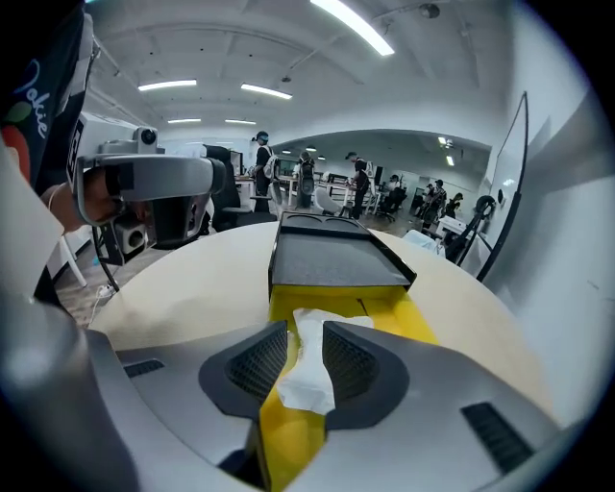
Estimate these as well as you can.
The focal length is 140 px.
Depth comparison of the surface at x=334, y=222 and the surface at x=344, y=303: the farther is the surface at x=334, y=222.
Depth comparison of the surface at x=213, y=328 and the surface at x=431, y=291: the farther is the surface at x=431, y=291.
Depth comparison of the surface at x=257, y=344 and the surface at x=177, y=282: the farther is the surface at x=177, y=282.
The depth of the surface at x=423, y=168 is 3580 millimeters.
